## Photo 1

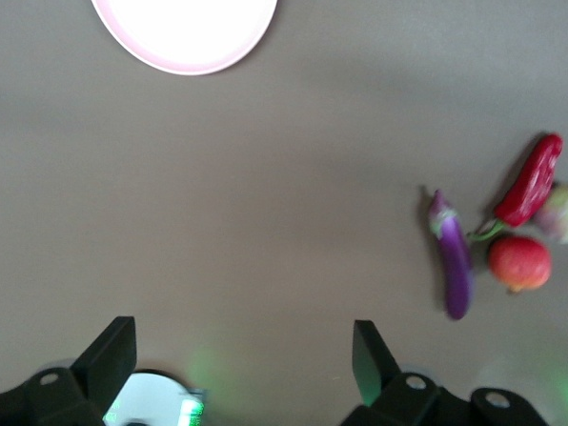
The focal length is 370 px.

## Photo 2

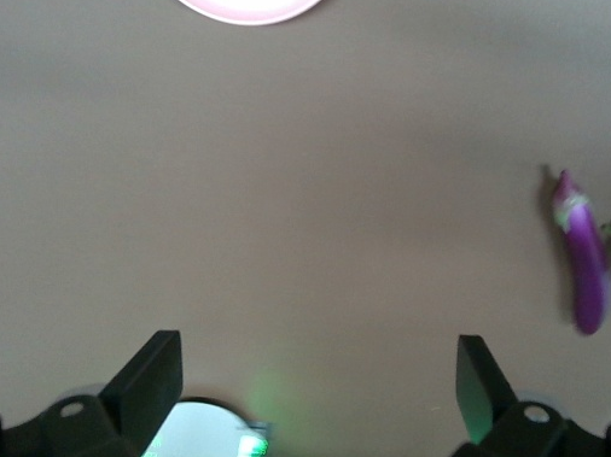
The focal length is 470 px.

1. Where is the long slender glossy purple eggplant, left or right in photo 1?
Right.
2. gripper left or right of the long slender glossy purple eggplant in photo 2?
Left.
